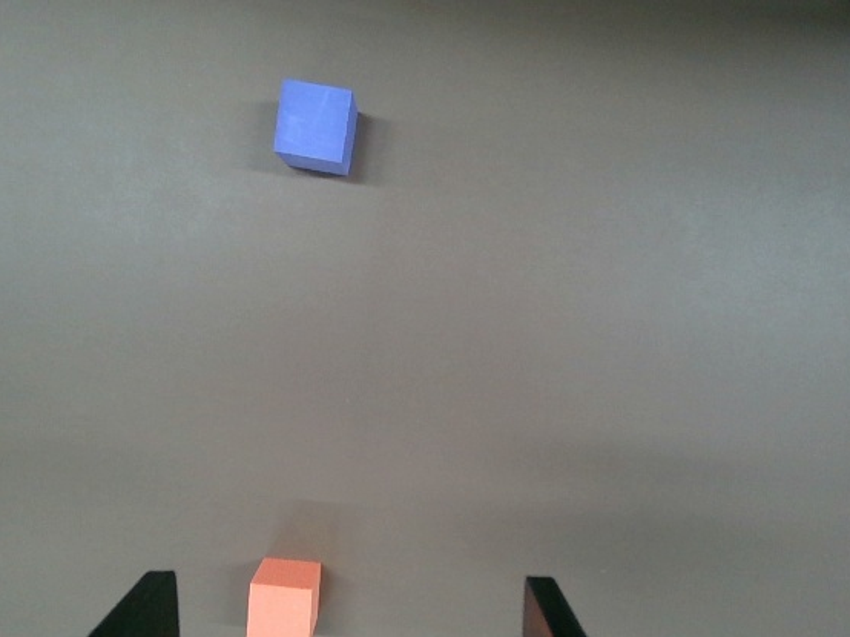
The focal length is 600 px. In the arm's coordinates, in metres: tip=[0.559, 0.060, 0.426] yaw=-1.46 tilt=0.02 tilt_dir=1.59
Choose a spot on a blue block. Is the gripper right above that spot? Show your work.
Blue block: at (318, 114)
Spot straight below the gripper: (388, 381)
Error right in the image ≈ -0.055 m
Error up in the image ≈ 0.238 m
Image right, in the arm's axes = (cos(yaw), sin(yaw)) = (cos(-1.46), sin(-1.46)) = (0.111, -0.994)
Image up, in the arm's axes = (-sin(yaw), cos(yaw)) = (0.994, 0.111)
Move = error right × image right + error up × image up = -0.055 × (0.111, -0.994) + 0.238 × (0.994, 0.111) = (0.230, 0.081) m
New position = tip + move = (0.559, 0.060) + (0.230, 0.081) = (0.789, 0.141) m
Distance to move = √(0.230² + 0.081²) = 0.244 m
Lined up (within 0.02 m)? 0.244 ≥ 0.02, so no
